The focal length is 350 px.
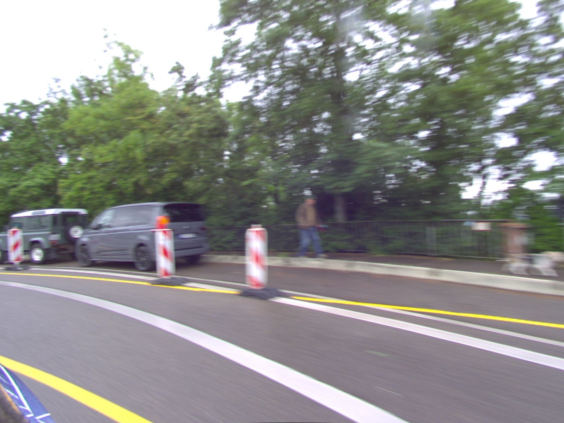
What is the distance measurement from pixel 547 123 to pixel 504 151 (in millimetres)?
1237

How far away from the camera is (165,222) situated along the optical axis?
25.7ft

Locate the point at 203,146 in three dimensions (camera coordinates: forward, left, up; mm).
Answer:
(14508, 3180, 2582)

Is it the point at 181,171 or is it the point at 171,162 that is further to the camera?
the point at 171,162

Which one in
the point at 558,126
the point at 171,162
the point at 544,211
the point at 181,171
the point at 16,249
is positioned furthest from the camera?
the point at 171,162

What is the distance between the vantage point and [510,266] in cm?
801

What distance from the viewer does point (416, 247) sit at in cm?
985

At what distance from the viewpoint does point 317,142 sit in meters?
9.37

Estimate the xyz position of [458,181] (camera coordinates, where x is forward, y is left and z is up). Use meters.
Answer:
(8.97, -4.59, 0.77)

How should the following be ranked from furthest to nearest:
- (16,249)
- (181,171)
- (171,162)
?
(171,162) > (181,171) > (16,249)

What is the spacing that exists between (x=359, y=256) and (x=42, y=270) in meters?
10.4

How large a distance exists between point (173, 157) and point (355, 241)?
343 inches

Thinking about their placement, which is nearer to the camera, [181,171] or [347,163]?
[347,163]

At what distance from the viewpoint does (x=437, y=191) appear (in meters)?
9.63

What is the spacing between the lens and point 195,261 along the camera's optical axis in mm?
11051

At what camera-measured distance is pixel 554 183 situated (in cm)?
974

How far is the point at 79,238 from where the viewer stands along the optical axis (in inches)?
467

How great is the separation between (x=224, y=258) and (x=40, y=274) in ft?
18.0

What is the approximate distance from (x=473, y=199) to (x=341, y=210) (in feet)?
13.5

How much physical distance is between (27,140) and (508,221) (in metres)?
22.6

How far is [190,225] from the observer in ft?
33.9

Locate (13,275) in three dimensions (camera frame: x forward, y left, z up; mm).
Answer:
(11300, 8402, -1945)

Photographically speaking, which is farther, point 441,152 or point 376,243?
point 376,243
